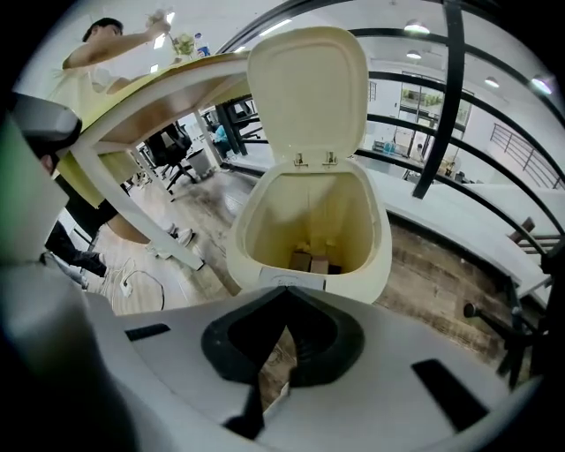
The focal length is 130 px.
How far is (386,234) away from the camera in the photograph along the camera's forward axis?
0.136 meters

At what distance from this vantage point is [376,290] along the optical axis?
120 mm

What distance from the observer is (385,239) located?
13.3 cm

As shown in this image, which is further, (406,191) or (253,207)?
(406,191)

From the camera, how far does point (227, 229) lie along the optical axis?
756 mm

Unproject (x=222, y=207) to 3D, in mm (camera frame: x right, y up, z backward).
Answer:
(-457, 109, -904)

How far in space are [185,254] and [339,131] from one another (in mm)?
712

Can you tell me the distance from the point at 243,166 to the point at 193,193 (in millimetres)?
582

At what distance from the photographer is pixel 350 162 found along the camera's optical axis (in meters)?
0.238

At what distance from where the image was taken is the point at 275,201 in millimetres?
305

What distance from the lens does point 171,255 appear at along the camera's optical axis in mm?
707

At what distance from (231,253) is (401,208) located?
68.6 cm

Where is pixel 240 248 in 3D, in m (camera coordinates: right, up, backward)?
(-0.061, -0.035, -0.174)

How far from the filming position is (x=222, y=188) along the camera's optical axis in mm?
1089

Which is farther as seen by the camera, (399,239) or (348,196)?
(399,239)

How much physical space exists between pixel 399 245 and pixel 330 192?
1.509ft

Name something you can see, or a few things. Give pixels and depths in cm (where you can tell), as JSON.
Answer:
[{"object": "black railing", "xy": [450, 96]}, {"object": "bin", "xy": [375, 257], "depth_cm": 12.7}]
